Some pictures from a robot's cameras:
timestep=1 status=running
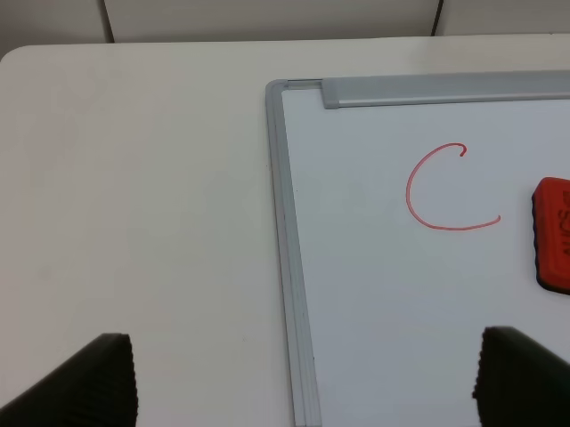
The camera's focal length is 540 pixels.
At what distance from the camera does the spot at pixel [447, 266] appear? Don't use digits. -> Forty-four centimetres.
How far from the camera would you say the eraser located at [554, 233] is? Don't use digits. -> Forty-four centimetres.
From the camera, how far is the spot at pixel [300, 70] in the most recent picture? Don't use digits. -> Sixty-one centimetres.
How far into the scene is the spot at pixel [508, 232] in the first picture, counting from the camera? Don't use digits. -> Forty-seven centimetres.
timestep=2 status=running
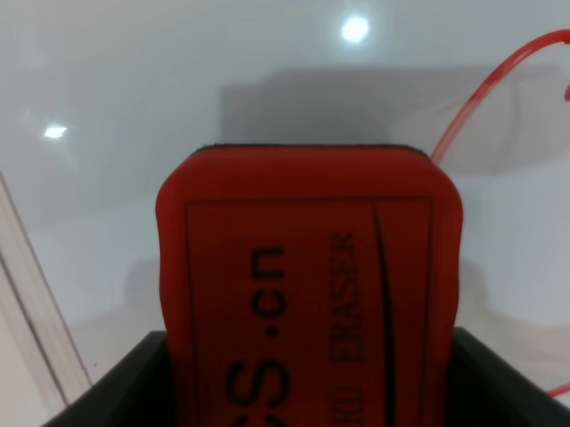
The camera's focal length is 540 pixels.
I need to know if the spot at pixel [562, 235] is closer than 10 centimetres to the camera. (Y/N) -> N.
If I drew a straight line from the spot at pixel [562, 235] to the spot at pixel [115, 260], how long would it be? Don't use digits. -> Fourteen centimetres.
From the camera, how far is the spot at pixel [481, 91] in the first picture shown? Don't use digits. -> Fifty-eight centimetres.
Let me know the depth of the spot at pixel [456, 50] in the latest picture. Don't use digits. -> Fifteen centimetres.
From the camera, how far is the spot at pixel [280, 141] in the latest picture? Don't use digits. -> Sixteen centimetres.
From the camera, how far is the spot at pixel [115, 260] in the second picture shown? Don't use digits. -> Seventeen centimetres.
